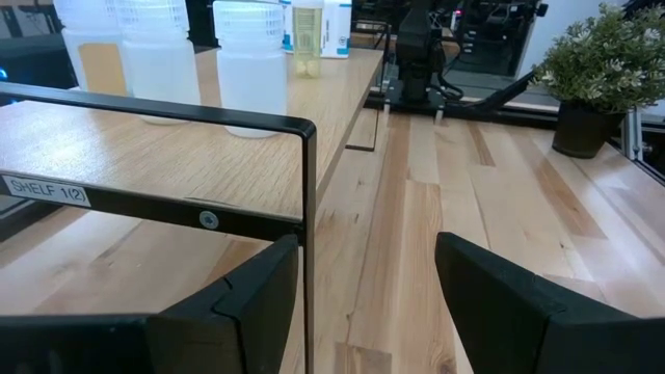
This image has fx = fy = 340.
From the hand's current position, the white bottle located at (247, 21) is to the left.
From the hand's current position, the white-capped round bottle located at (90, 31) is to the left.
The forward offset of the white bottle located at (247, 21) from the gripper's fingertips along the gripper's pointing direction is 6 cm.
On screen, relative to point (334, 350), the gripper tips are higher.
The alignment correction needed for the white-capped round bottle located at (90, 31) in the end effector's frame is 14 cm to the left and 8 cm up.
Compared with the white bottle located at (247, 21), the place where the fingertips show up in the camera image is lower.
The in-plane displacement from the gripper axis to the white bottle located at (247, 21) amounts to 5 cm to the left and 7 cm up.
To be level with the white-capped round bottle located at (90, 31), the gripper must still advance 10 cm.
